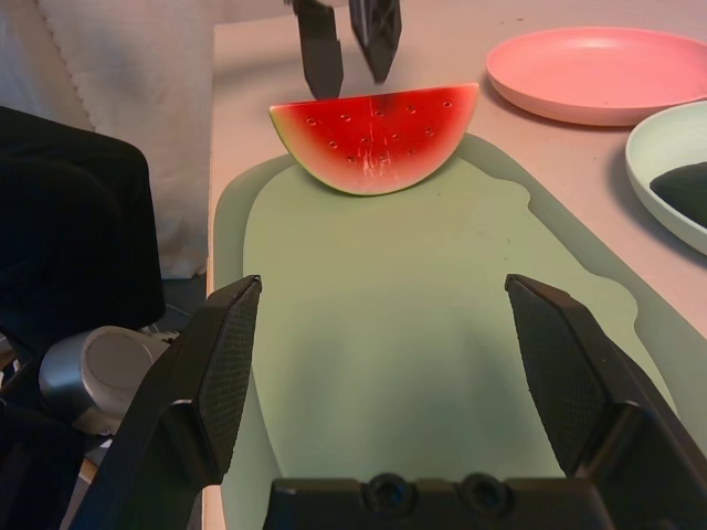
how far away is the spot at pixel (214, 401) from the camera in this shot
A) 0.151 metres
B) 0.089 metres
B
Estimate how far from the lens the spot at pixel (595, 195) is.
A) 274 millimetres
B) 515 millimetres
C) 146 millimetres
A
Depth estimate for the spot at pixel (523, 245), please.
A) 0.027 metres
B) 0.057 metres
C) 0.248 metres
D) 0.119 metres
C
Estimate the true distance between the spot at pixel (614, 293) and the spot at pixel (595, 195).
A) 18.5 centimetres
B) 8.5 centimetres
B
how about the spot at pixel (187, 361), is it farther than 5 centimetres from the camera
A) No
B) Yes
B
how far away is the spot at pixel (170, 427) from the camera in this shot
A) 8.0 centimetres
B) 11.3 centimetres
A
